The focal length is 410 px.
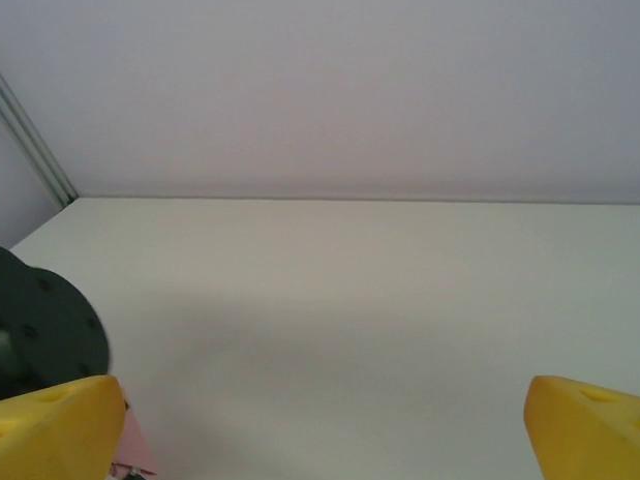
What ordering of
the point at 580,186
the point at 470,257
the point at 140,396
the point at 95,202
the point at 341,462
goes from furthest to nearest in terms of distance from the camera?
the point at 95,202
the point at 580,186
the point at 470,257
the point at 140,396
the point at 341,462

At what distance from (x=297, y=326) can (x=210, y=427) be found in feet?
0.438

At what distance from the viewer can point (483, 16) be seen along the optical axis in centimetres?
46.2

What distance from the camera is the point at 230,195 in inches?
30.04

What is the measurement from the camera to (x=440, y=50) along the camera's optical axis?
50.1 cm

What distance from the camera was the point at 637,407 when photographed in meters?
0.074

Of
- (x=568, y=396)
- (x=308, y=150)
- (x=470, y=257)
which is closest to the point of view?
(x=568, y=396)

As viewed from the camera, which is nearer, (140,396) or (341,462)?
(341,462)

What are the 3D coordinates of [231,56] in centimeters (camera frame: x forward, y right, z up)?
(59.6, -13.2, 27.2)

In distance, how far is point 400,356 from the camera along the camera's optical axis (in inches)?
15.58

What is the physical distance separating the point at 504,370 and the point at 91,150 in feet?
2.745

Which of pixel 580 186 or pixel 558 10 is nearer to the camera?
pixel 558 10

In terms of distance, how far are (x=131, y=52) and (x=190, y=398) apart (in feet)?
1.793

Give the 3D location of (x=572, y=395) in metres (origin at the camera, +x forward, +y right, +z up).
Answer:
(0.079, 0.050, -0.031)

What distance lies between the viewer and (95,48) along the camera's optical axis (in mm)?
660

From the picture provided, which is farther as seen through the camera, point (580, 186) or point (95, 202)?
point (95, 202)

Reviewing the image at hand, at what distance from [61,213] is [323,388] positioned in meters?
0.693

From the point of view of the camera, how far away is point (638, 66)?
44.8 cm

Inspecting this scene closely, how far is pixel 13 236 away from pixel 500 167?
0.902m

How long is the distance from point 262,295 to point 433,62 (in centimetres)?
36.8

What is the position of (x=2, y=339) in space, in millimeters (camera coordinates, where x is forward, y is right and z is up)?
(156, -122, -39)

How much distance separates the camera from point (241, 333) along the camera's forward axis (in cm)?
46.1

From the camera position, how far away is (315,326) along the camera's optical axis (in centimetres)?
44.7
